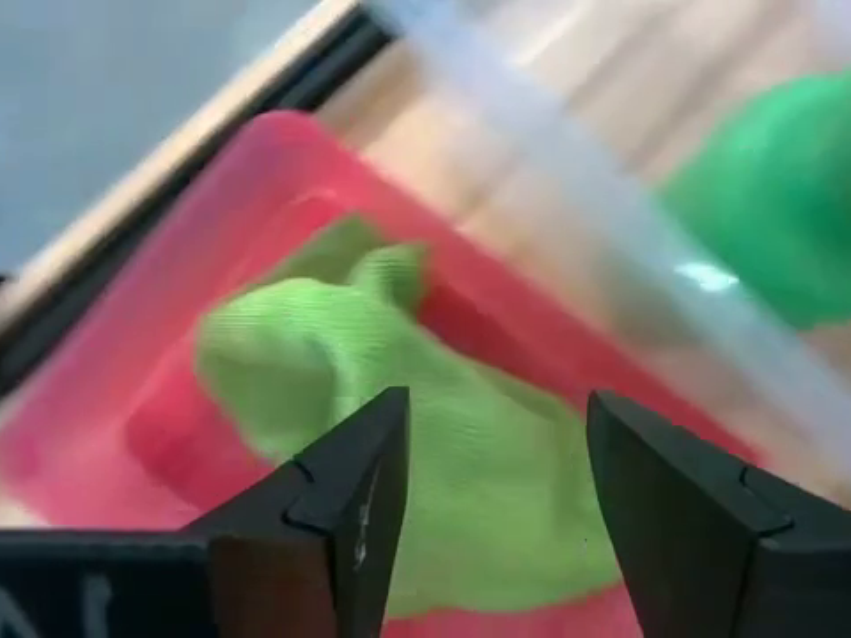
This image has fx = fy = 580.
**Question:** how far is the hand from the green bottle located at [841, 194] at the finger tips
Give it in centimeters. A rough figure will do. Just the number.
**Answer:** 9

**Question:** how far is the hand from the cloth located at [316, 339] at the finger tips
Give it in centimeters. A rough figure will do. Just the number.
**Answer:** 9

